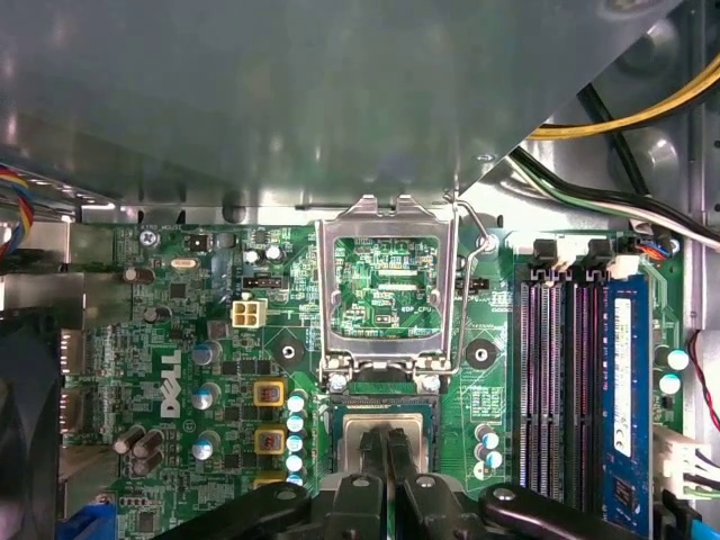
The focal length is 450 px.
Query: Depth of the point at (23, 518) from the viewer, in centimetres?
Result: It's about 12.0 cm away.
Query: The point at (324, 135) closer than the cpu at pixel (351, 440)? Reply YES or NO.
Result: YES
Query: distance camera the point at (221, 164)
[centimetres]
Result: The point at (221, 164) sits about 12.0 cm away.
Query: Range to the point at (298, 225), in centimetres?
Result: Around 17.7 cm.
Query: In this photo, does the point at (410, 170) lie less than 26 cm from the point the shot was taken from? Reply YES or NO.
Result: YES
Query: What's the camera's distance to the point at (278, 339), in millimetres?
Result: Depth: 176 mm.
